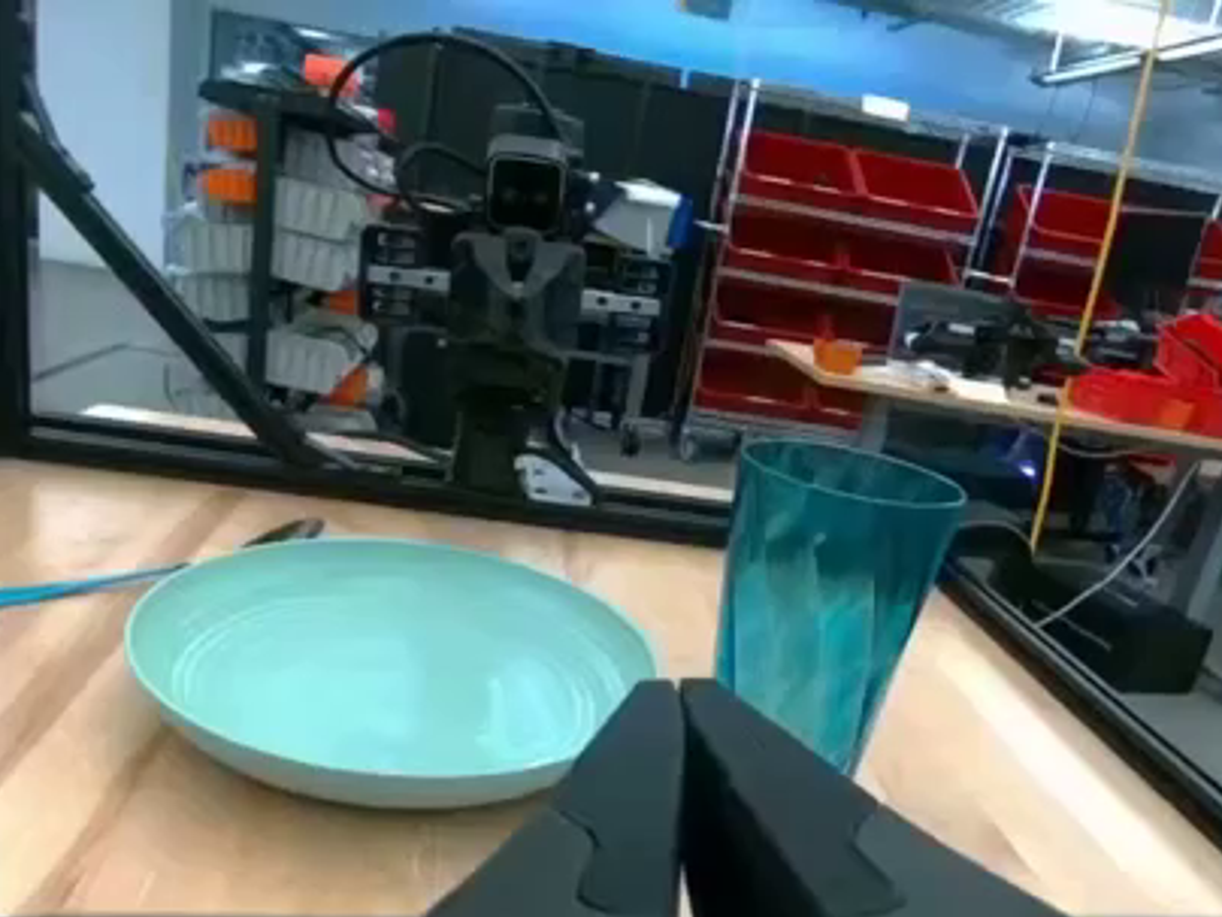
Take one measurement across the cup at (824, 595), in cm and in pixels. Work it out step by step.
Actual size ≈ 7.5 cm
Edges: (726, 555), (911, 631)
Apparent size = √((911 − 726)² + (631 − 555)²) = 200 px
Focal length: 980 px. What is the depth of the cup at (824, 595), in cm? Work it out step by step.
Distance from the camera = focal length × actual size / apparent size = 980 × 7.5 / 200 = 36.8 cm
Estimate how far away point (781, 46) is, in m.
4.321
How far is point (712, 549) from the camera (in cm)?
76.0
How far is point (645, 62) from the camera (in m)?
4.153
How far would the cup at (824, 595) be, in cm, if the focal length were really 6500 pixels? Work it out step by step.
Distance from the camera = focal length × actual size / apparent size = 6500 × 7.5 / 200 = 243.8 cm
